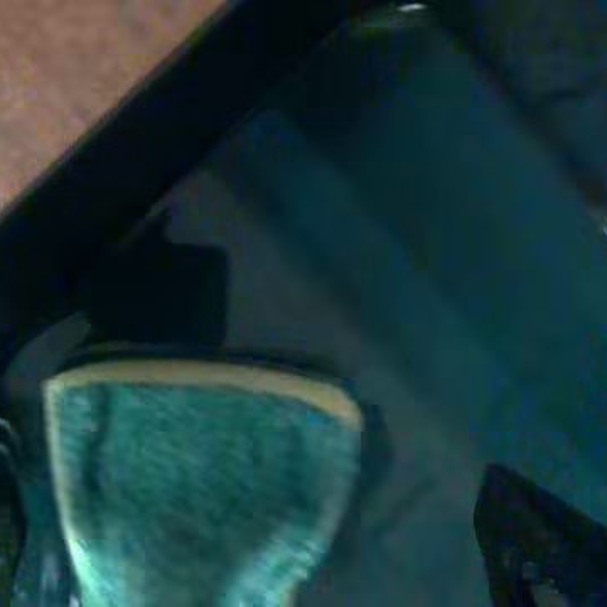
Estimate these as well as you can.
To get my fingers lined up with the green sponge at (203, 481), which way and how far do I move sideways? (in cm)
left 0.8 centimeters
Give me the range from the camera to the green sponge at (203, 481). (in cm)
approximately 10.1 centimeters
